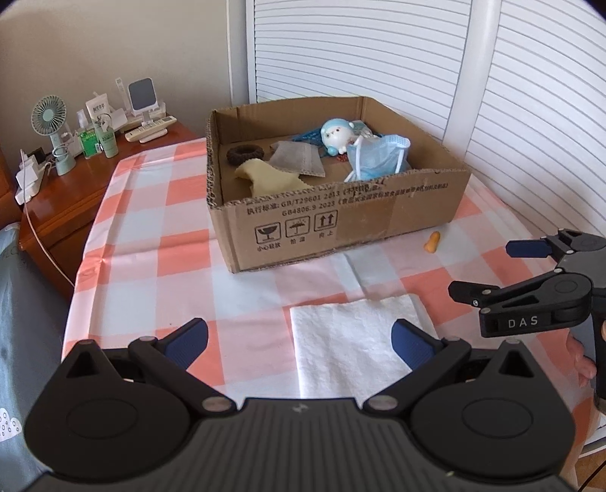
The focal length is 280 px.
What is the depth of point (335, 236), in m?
0.248
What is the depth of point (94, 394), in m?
0.053
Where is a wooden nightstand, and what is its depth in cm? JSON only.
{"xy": [76, 197], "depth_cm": 43.3}
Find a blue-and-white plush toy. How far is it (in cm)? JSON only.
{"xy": [335, 136], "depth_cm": 34.2}
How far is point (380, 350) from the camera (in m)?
0.195
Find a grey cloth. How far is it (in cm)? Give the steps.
Position in the image: (297, 159)
Opposite edges: (272, 155), (321, 161)
Span in the image = √((321 − 272)² + (161 − 155)²) = 49 px
Actual span ≈ 6.0 cm
Depth = focal length × actual span ÷ span in the image = 280 × 6.0 ÷ 49 = 34.3 cm
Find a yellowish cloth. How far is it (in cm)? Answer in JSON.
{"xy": [265, 178], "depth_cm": 26.6}
